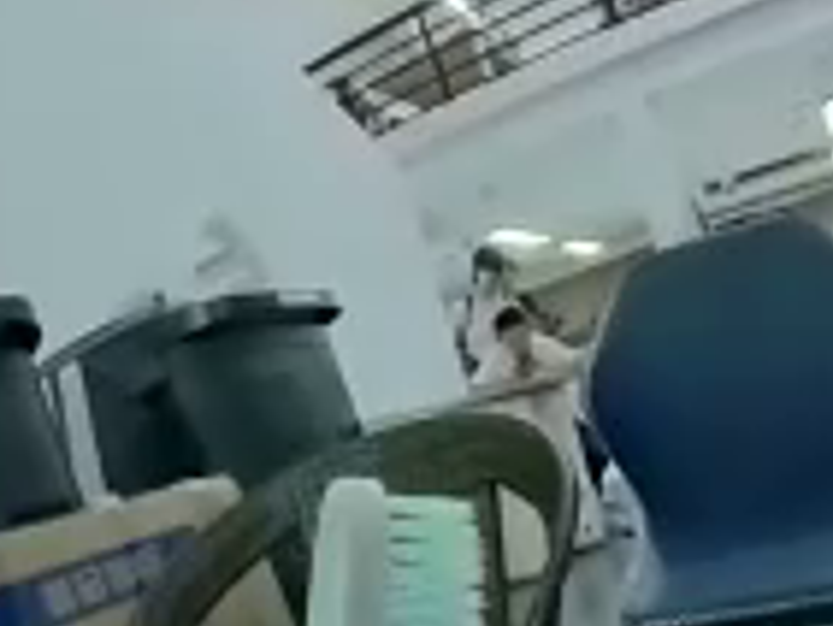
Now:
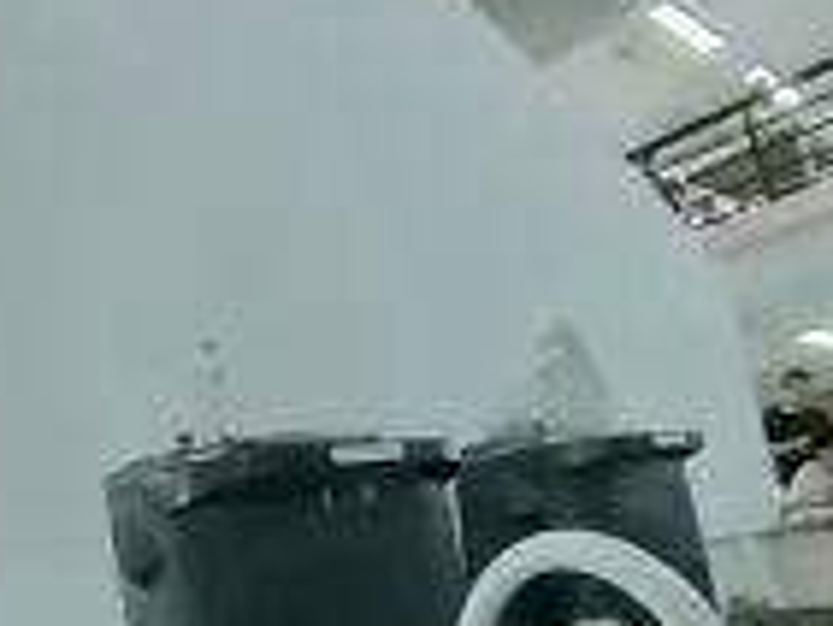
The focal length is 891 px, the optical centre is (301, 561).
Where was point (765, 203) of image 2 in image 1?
[443, 104]
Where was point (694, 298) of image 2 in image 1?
[363, 192]
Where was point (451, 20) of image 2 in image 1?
out of view
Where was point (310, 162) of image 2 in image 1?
out of view
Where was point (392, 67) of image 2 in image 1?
out of view
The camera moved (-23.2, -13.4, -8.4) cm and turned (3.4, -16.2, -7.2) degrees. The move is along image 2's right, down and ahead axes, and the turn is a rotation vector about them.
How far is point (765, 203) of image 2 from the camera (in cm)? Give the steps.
In image 1: (443, 104)
Lens distortion: too large to triangulate
Estimated depth ≈ 541.0 cm
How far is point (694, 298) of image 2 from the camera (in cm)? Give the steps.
In image 1: (363, 192)
Lens distortion: too large to triangulate
Estimated depth ≈ 376.2 cm
